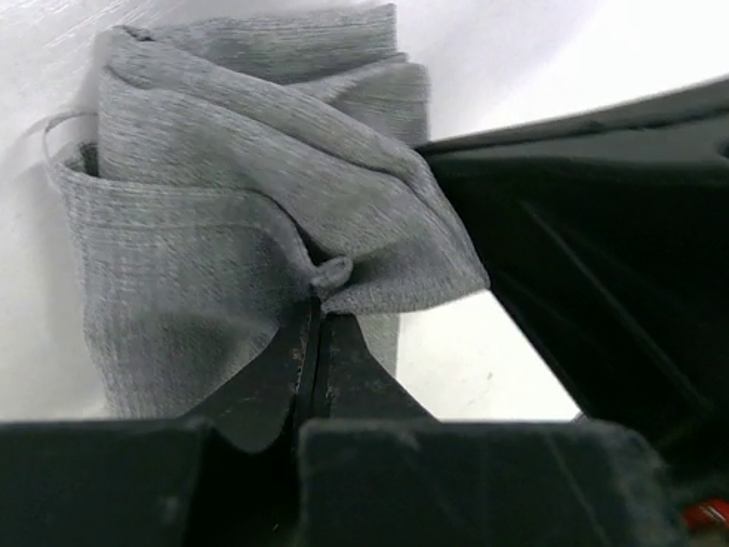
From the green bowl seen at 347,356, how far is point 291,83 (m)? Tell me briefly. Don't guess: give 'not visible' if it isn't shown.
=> not visible
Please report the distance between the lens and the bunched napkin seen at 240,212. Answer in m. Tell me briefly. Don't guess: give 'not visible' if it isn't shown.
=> It's 0.125 m away.
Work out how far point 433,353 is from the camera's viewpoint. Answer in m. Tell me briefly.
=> Around 0.218 m.
